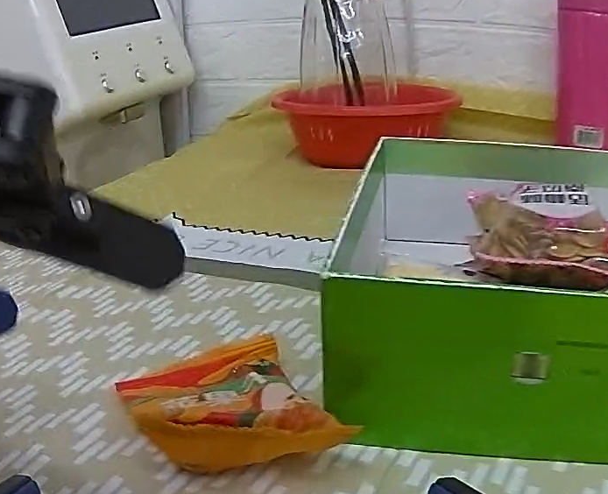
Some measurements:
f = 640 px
Which has the larger distance to the camera, the surface at (91,158) or the surface at (64,207)?
1. the surface at (64,207) 2. the surface at (91,158)
2
Which has the larger distance to the camera, the surface at (330,116) or the surface at (579,212)?
1. the surface at (579,212) 2. the surface at (330,116)
2
Which has the larger distance to the camera, the surface at (185,220) or the surface at (318,62)?
1. the surface at (318,62) 2. the surface at (185,220)
1
How far from the camera would you say the surface at (390,199) is?
1. 41.3 centimeters 2. 17.8 centimeters 3. 27.1 centimeters
1
Distance from the surface at (390,199) to the surface at (91,158)?
1. 21.8 centimeters 2. 15.3 centimeters 3. 30.9 centimeters 4. 43.9 centimeters
4
